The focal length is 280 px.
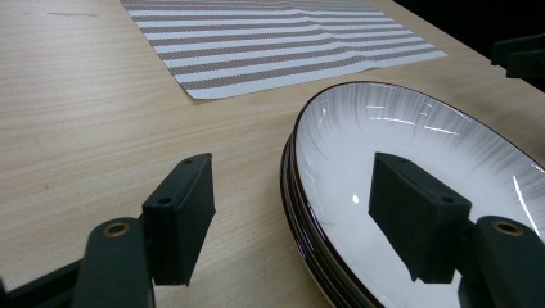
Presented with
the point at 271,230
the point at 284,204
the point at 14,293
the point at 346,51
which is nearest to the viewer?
the point at 14,293

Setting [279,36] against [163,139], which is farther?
[279,36]

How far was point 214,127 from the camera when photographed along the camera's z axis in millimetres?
197

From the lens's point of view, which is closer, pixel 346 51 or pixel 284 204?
pixel 284 204

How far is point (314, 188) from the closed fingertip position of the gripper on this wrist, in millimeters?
51

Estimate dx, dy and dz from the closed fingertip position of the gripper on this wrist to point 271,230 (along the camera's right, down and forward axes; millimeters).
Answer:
(-10, 35, 42)

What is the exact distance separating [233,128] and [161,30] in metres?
0.142

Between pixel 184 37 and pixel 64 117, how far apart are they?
0.139m

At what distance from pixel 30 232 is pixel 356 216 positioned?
6.42 inches

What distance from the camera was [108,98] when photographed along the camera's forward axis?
0.188m

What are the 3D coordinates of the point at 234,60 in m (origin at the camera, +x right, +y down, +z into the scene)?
(-0.036, -0.088, 0.263)

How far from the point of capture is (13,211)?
0.126 metres

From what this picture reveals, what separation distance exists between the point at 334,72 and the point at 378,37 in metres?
0.170

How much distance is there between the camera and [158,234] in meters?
0.068

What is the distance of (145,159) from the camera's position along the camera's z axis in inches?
6.45

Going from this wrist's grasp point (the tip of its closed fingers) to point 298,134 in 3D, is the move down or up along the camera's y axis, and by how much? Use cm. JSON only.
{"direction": "up", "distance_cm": 1.8}

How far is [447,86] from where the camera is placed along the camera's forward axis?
1.199ft

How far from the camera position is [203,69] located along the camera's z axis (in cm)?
24.0

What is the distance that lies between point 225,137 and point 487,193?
0.191m

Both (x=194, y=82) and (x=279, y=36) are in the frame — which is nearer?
(x=194, y=82)

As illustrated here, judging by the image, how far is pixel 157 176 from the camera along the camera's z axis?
0.159 m

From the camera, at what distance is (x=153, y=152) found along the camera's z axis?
169mm

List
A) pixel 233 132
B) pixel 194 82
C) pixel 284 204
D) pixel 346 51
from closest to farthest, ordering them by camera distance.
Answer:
pixel 284 204, pixel 233 132, pixel 194 82, pixel 346 51

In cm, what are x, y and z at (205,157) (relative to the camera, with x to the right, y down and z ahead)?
(-2.3, 0.1, 9.7)

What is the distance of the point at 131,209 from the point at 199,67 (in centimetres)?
14.4

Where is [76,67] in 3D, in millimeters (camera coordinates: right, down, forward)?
(-141, -63, 199)

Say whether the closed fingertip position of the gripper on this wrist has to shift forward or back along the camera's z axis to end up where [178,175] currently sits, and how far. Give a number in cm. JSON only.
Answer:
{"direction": "back", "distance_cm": 3.0}
